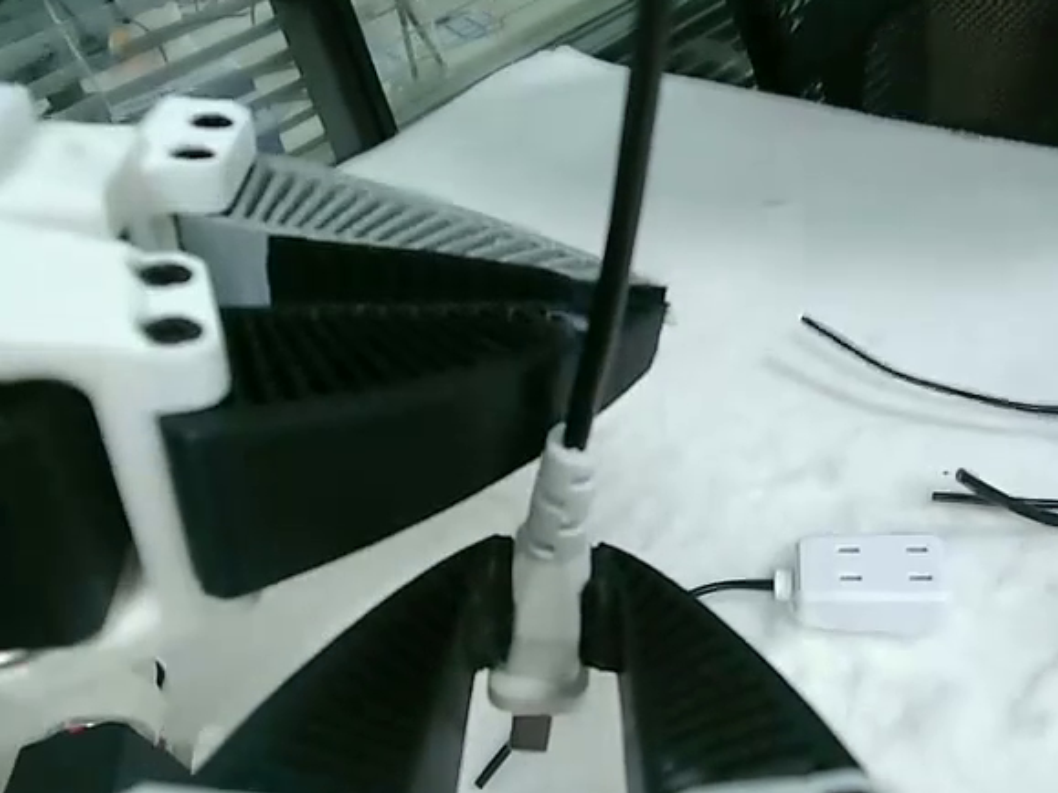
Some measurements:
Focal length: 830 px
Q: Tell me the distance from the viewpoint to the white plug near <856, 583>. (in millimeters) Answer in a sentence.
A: The camera sees the white plug near <856, 583> at a depth of 285mm.
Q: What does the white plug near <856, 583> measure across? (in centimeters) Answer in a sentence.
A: The breadth of the white plug near <856, 583> is about 3.4cm.
